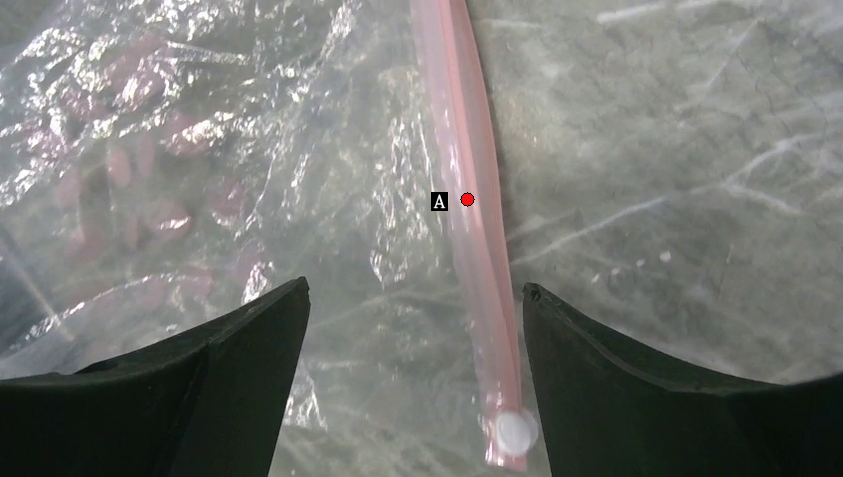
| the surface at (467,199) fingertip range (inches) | 2.7 |
